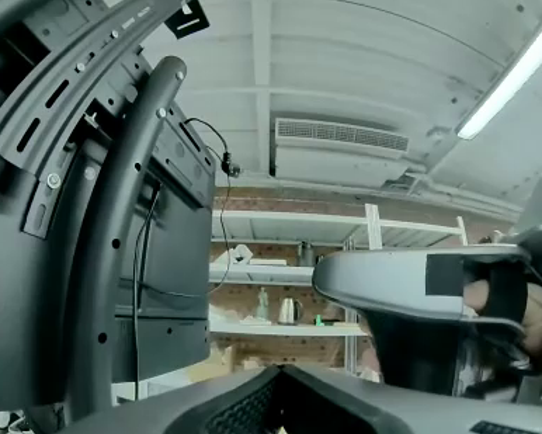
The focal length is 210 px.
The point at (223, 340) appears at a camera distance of 183 centimeters.
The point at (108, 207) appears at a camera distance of 19 centimeters.
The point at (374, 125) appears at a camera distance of 209 centimeters.
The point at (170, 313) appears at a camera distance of 39 centimeters.
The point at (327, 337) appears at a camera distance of 185 centimeters.
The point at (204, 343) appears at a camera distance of 45 centimeters.
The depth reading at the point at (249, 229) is 198 centimeters.
